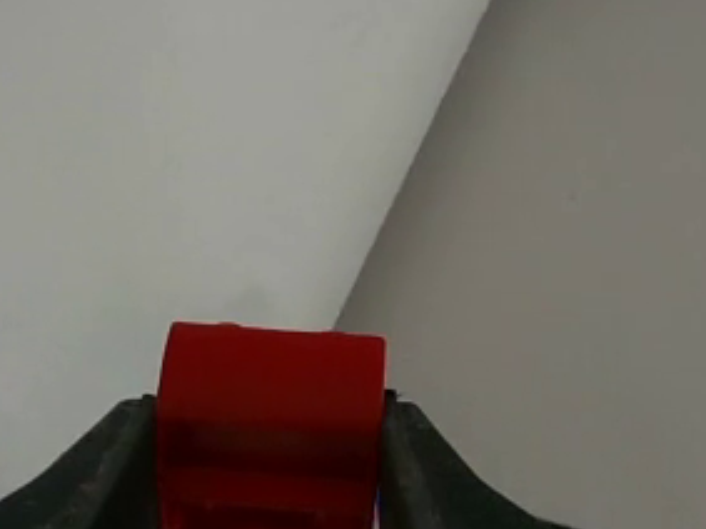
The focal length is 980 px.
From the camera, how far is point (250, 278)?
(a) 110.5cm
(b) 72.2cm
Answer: b
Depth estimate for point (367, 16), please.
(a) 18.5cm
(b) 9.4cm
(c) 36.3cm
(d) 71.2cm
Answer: d
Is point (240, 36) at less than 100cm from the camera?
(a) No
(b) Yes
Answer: b
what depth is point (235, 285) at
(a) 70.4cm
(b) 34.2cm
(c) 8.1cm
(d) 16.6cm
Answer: a
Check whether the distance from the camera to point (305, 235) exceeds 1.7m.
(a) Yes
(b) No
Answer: b
